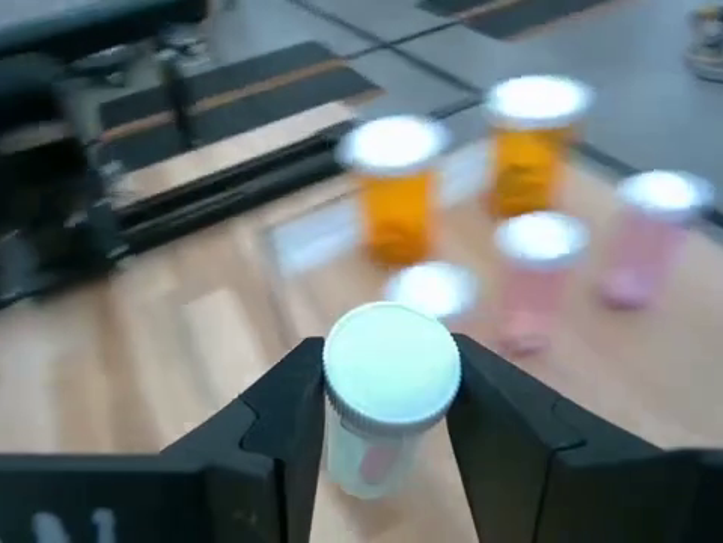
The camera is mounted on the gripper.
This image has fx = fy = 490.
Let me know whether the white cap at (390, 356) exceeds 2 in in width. No.
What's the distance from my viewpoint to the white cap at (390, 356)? From where the picture was taken, the white cap at (390, 356) is about 3.6 in away.
